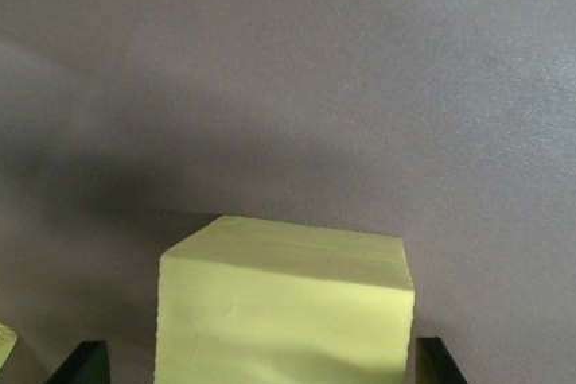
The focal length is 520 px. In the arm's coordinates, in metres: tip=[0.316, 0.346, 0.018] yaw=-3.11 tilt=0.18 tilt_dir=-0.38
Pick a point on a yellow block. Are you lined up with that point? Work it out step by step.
Yellow block: pixel (284, 349)
Where the gripper would land: (263, 346)
Offset right in the image ≈ 0.013 m
Offset up in the image ≈ 0.014 m
Image right, in the arm's axes = (cos(yaw), sin(yaw)) = (cos(-3.11), sin(-3.11)) = (-1.000, -0.032)
Image up, in the arm's axes = (-sin(yaw), cos(yaw)) = (0.032, -1.000)
Move = offset right × image right + offset up × image up = 0.013 × (-1.000, -0.032) + 0.014 × (0.032, -1.000) = (-0.013, -0.014) m
New position = tip + move = (0.316, 0.346) + (-0.013, -0.014) = (0.303, 0.332) m
Length of the move = √((-0.013)² + (-0.014)²) = 0.019 m
Lined up (within 0.02 m)? 0.019 < 0.02, so yes
